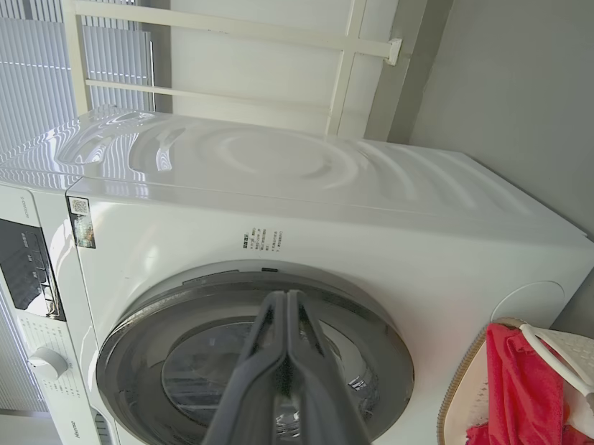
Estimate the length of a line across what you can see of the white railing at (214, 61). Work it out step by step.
Actual size ≈ 97.7 cm
Edge pixels: (70, 61), (396, 61)
Apparent size = 396 - 70 = 326 px
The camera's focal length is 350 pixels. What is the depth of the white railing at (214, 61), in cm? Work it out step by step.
Distance from the camera = focal length × actual size / apparent size = 350 × 97.7 / 326 = 104.9 cm
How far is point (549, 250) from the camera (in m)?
0.427
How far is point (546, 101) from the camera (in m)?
0.567
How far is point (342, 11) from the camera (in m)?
1.043
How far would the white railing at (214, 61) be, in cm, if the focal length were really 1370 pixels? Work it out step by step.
Distance from the camera = focal length × actual size / apparent size = 1370 × 97.7 / 326 = 410.6 cm
